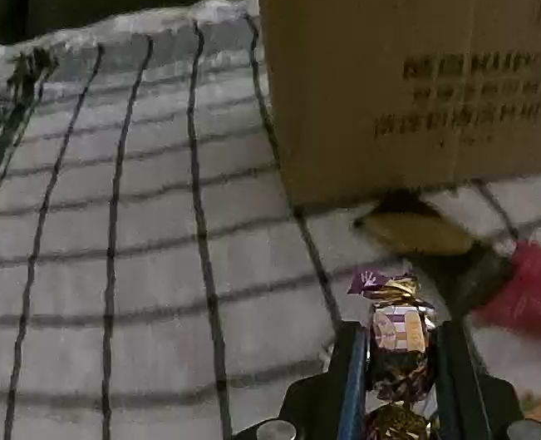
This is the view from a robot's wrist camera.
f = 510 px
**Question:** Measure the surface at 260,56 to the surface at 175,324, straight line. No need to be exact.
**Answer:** 12 inches

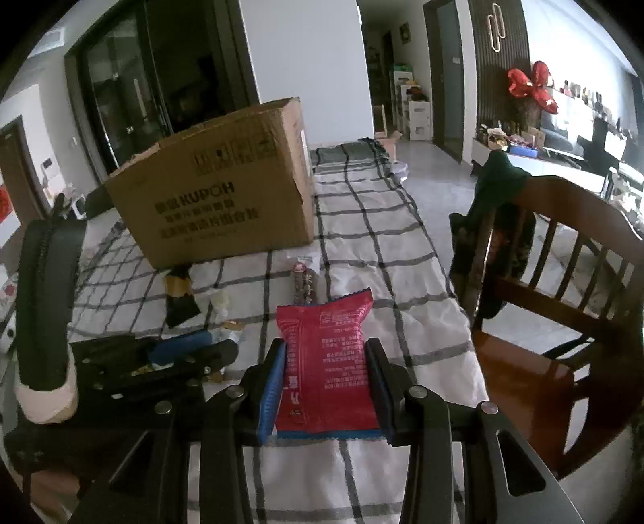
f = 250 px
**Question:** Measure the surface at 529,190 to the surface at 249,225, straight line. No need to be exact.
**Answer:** 14 inches

